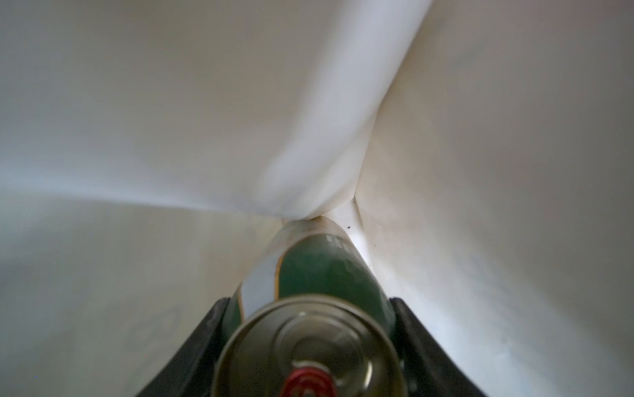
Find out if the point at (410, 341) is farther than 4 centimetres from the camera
Yep.

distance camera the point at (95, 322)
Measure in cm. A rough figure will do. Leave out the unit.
21

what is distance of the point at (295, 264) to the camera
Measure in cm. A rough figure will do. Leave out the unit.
8

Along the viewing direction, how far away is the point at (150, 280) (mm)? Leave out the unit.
214

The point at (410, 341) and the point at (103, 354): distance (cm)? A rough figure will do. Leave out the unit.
27

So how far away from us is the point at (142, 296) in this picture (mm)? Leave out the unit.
212

